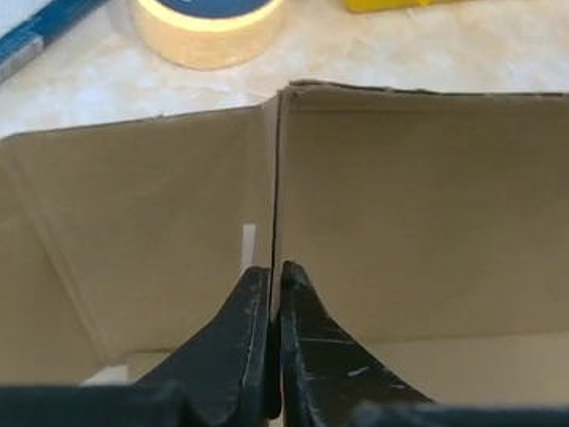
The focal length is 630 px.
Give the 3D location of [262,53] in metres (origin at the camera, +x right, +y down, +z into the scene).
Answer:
(-0.014, -0.103, 0.400)

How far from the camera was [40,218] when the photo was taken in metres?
0.196

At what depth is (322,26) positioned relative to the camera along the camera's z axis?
0.416 metres

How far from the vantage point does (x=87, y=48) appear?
1.254ft

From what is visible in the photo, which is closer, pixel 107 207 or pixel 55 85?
pixel 107 207

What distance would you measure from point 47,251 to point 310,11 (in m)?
0.278

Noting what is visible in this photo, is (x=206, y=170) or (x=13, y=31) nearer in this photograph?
(x=206, y=170)

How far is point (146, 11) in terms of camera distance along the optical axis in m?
0.361

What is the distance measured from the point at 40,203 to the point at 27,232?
1.2 centimetres

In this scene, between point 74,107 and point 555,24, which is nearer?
point 74,107

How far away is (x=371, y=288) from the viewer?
239 mm

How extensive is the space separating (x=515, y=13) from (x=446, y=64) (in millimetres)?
78

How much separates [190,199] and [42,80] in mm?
224

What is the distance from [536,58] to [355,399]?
41.4cm

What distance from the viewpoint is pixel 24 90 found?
36.4 cm

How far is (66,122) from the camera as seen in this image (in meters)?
0.359

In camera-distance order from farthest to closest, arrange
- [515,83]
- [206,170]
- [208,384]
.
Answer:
[515,83], [206,170], [208,384]

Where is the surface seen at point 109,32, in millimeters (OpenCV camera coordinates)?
(-111, -114, 389)

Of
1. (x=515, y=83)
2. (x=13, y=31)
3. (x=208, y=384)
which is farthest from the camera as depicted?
(x=515, y=83)

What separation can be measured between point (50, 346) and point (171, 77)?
0.650 ft

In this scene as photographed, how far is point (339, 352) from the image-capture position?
9.3 centimetres

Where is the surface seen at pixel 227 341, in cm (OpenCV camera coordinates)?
(-0.9, 2.0, 9.8)

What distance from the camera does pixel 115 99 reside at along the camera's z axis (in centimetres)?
37.0
